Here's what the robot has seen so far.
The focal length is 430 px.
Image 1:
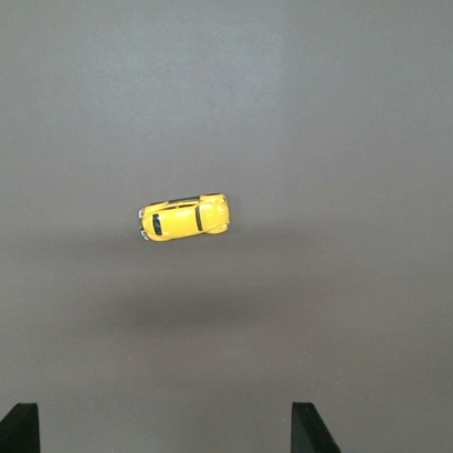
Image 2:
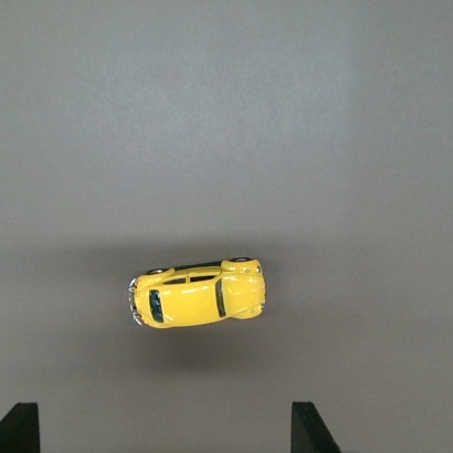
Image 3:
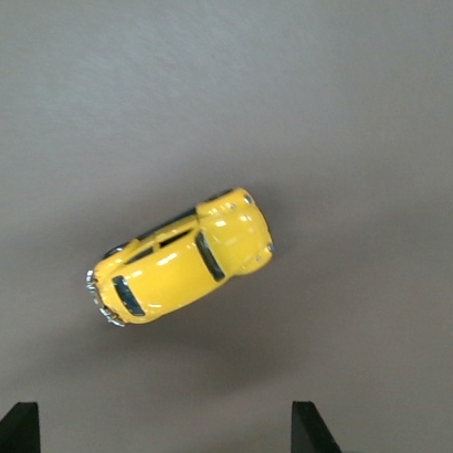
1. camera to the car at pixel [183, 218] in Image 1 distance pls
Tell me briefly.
Looks like 503 millimetres.
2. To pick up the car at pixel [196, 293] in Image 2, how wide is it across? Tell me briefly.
I'd estimate 47 millimetres.
